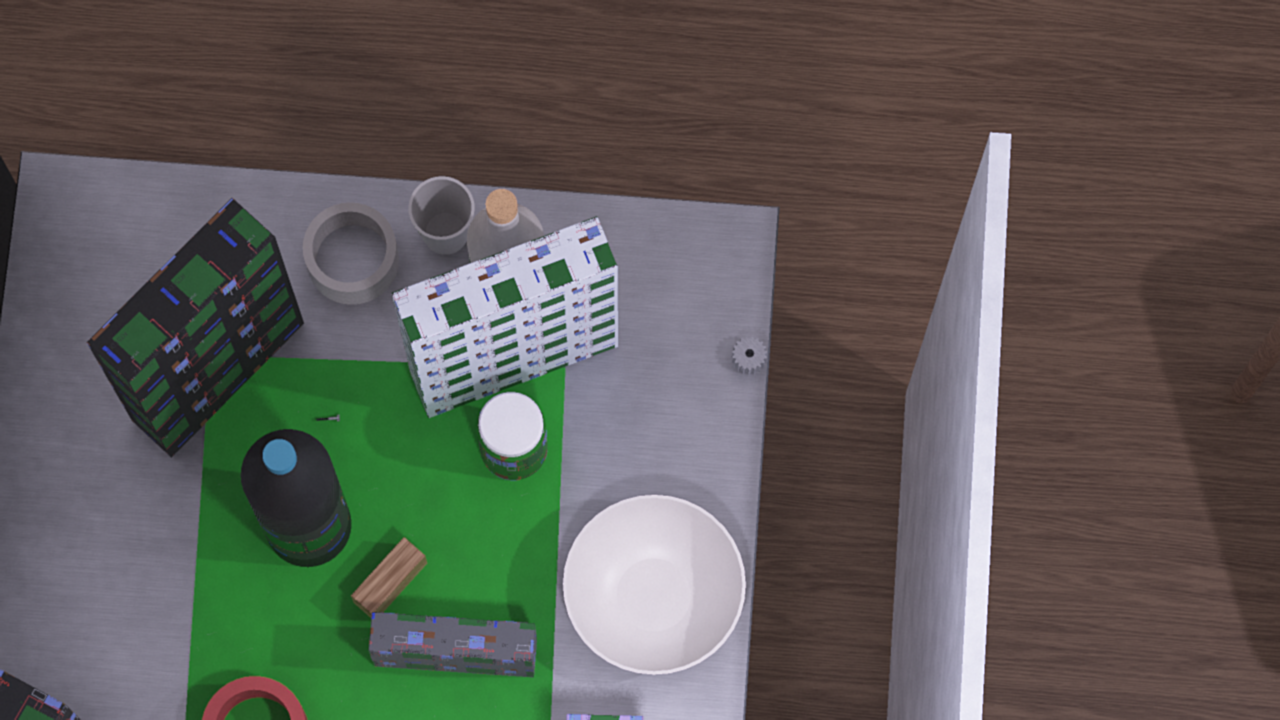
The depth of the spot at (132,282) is 3.57 metres.
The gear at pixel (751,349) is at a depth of 3.54 metres.
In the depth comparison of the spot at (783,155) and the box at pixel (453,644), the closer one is the box at pixel (453,644).
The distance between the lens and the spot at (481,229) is 3.36 metres.
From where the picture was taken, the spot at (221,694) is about 3.41 metres away.
